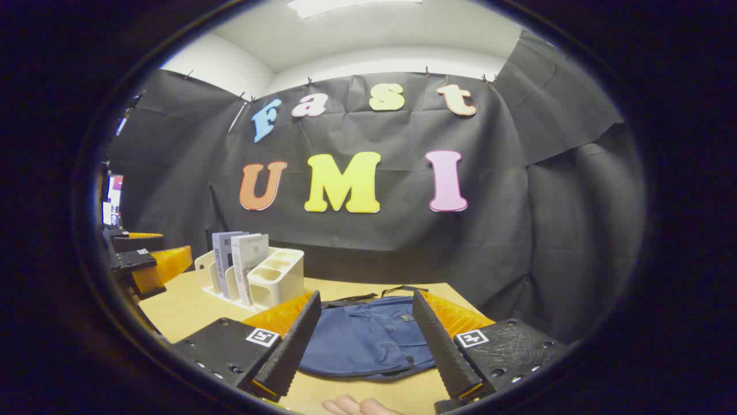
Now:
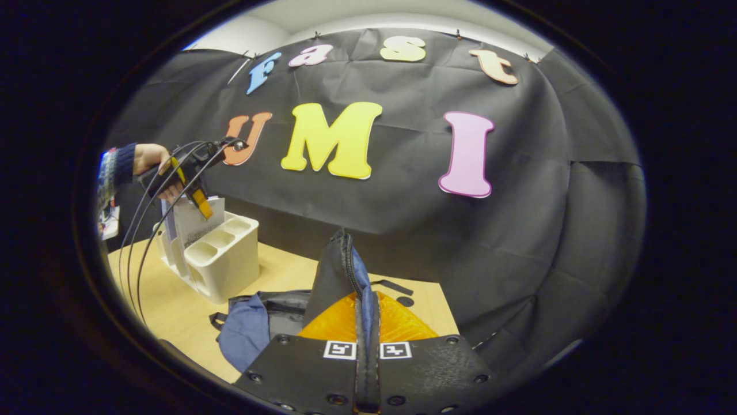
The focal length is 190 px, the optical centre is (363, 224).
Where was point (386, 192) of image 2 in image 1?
[393, 219]
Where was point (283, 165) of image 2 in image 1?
[306, 208]
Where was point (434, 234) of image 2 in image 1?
[434, 244]
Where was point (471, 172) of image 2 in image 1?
[451, 194]
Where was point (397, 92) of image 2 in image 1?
[388, 140]
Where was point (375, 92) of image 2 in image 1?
[372, 142]
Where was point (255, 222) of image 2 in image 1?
[301, 252]
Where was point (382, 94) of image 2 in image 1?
[377, 143]
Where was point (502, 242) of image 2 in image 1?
[486, 239]
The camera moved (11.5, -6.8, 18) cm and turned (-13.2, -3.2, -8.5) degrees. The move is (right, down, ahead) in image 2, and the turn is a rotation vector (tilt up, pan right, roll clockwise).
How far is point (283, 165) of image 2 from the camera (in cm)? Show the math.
Match in image 1: (306, 208)
Lens distortion: too large to triangulate
Depth ≈ 63.5 cm
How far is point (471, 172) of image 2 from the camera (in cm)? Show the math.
Match in image 1: (451, 194)
Lens distortion: too large to triangulate
Depth ≈ 44.2 cm
